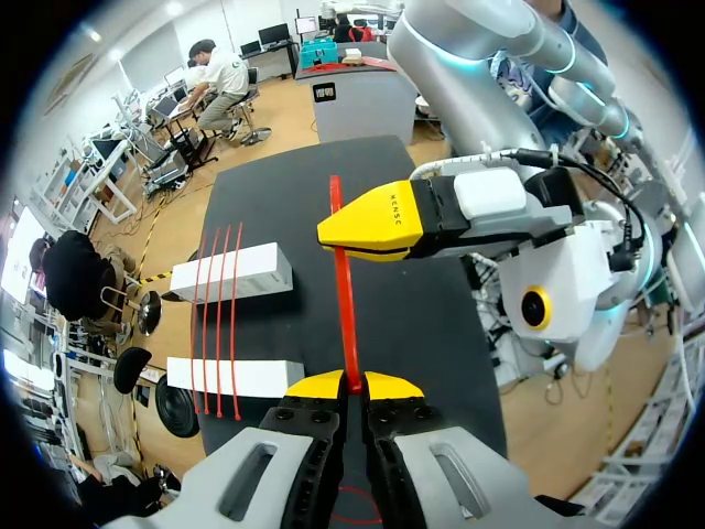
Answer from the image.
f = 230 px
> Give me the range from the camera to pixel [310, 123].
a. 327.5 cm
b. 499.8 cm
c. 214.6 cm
c.
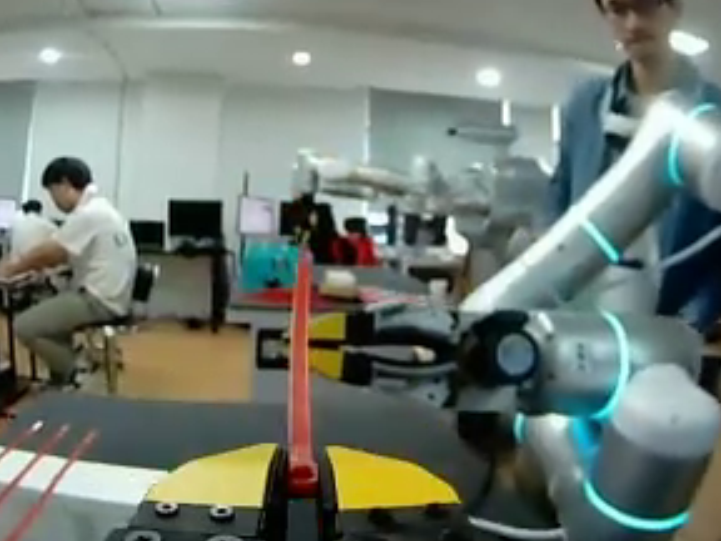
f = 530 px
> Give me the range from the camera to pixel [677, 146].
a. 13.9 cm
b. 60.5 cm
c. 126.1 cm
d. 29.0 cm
b.
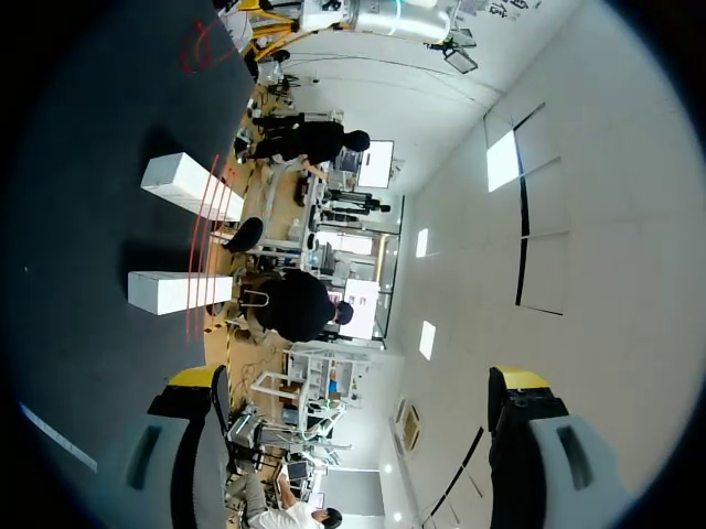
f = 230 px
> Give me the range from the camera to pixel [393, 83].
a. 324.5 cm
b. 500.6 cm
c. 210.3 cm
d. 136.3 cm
c.
